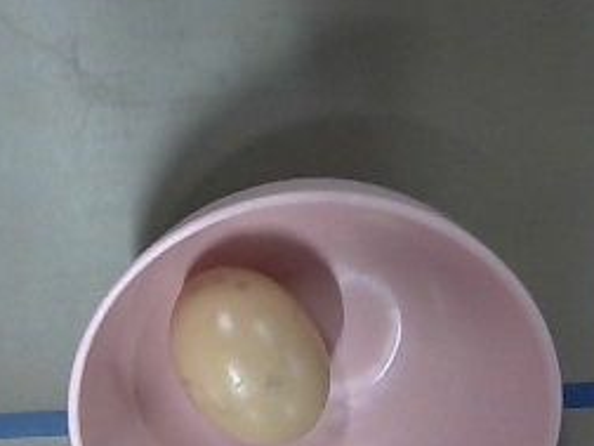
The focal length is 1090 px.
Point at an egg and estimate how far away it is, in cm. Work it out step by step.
Position in the image: (248, 352)
Edge pixels: (184, 291), (314, 421)
Size in the image = √((314 - 184)² + (421 - 291)²) = 184 px
Actual size ≈ 5.5 cm
Distance = focal length · actual size / size in the image = 1090 · 5.5 / 184 = 32.6 cm
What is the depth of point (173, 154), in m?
0.337
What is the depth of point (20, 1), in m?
0.319
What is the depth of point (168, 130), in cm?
33.4
